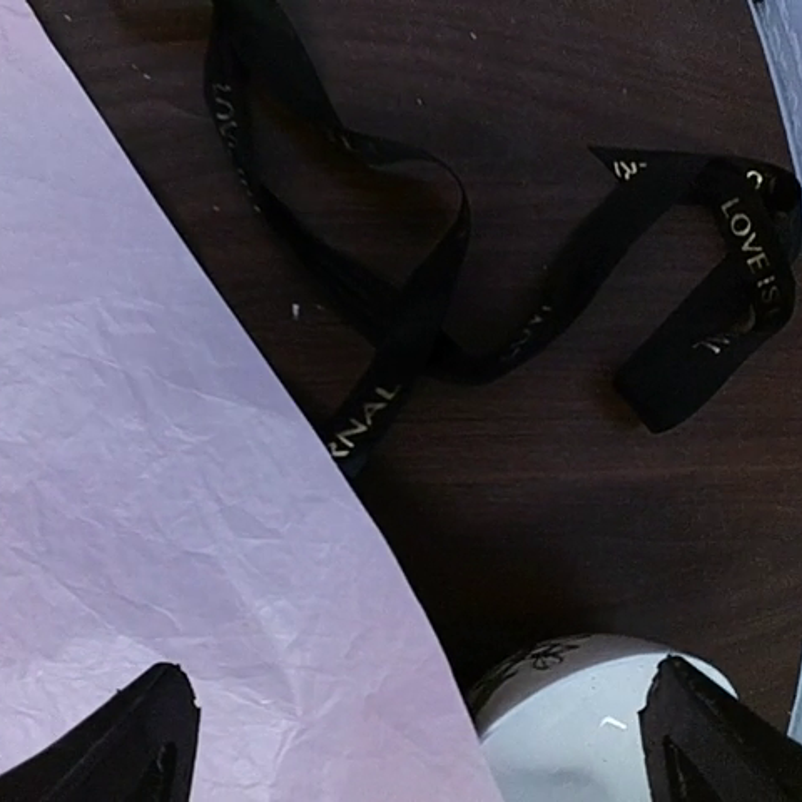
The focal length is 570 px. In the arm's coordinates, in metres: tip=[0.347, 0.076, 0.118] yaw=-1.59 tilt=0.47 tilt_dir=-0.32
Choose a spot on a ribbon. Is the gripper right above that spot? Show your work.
Ribbon: pixel (428, 335)
Where the gripper would land: (375, 561)
Offset right in the picture ~ 0.018 m
Offset up in the picture ~ 0.078 m
Picture right, in the arm's axes = (cos(yaw), sin(yaw)) = (cos(-1.59), sin(-1.59)) = (-0.019, -1.000)
Picture up, in the arm's axes = (-sin(yaw), cos(yaw)) = (1.000, -0.019)
Move = offset right * picture right + offset up * picture up = 0.018 * (-0.019, -1.000) + 0.078 * (1.000, -0.019) = (0.078, -0.019) m
New position = tip + move = (0.347, 0.076) + (0.078, -0.019) = (0.425, 0.057) m
Distance to move = sqrt(0.078**2 + (-0.019)**2) = 0.080 m
Lined up (within 0.02 m)? 0.080 >= 0.02, so no
